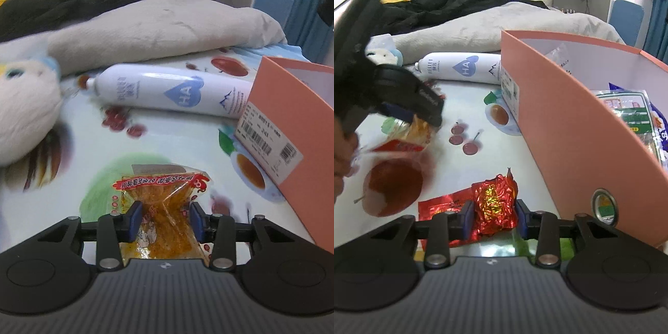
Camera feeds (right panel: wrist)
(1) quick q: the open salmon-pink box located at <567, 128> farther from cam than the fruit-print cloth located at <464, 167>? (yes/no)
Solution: no
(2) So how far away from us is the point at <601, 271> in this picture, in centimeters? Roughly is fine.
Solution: Depth: 5 cm.
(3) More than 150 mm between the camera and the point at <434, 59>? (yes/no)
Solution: yes
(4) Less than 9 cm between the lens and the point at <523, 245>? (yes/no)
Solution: no
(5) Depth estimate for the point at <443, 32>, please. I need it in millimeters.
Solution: That's 387 mm.
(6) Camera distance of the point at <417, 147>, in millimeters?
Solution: About 223 mm.
